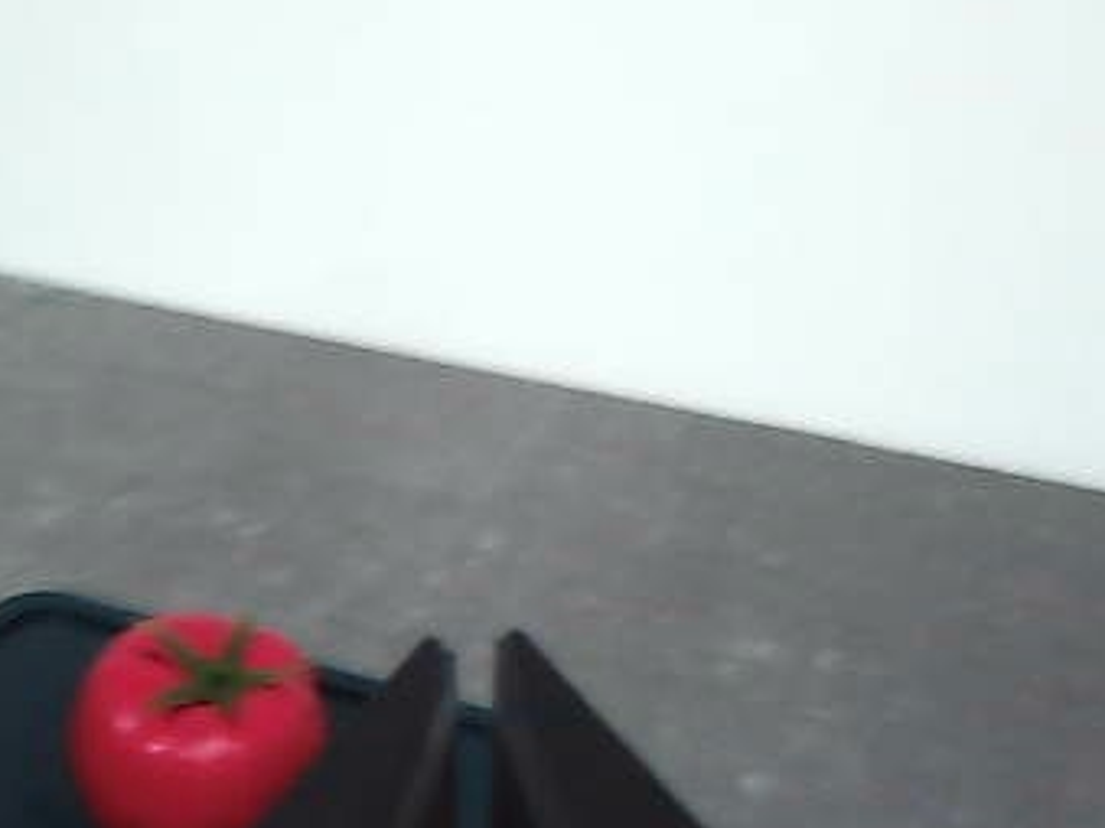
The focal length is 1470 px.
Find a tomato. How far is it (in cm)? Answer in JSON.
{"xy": [197, 712], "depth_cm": 45.2}
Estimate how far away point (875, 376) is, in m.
0.754
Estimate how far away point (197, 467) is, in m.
0.709
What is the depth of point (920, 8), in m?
0.679
